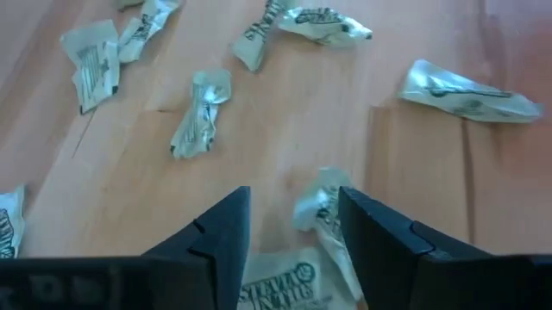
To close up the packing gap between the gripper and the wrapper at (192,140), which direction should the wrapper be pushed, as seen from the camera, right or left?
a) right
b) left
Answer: a
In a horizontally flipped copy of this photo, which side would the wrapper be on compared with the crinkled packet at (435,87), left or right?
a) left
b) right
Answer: b
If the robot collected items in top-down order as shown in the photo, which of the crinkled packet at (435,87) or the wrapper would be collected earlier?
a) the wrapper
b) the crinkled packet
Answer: b
